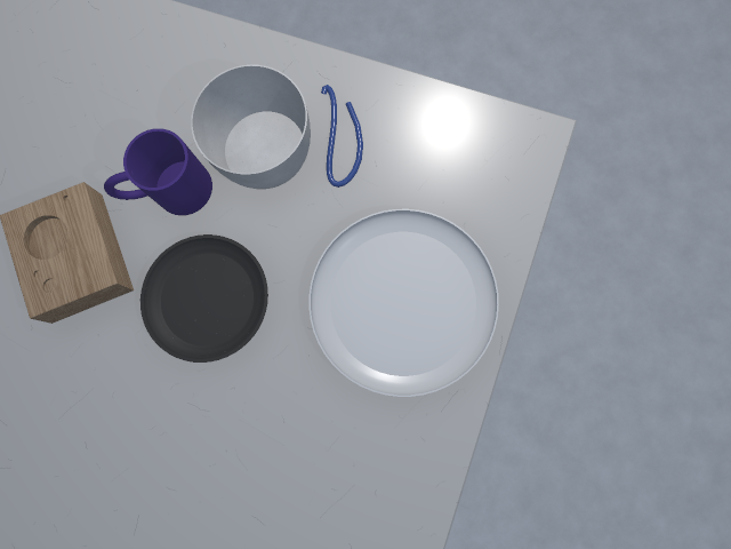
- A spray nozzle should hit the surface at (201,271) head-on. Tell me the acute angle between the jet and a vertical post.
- 0 deg
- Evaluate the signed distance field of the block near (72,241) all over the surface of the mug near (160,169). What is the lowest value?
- 0.9 in
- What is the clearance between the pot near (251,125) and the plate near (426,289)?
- 3.2 in
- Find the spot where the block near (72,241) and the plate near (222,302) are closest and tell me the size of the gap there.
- 0.6 in
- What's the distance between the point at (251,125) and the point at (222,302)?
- 8.2 in
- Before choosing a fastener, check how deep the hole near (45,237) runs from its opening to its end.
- 0.5 in
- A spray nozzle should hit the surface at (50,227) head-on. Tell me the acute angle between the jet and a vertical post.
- 0 deg
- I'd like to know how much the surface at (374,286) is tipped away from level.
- 0 deg
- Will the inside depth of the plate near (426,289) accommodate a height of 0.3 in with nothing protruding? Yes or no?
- yes
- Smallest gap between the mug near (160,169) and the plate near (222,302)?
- 1.2 in
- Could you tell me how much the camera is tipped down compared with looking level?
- 79 deg
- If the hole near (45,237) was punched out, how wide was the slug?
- 1.9 in
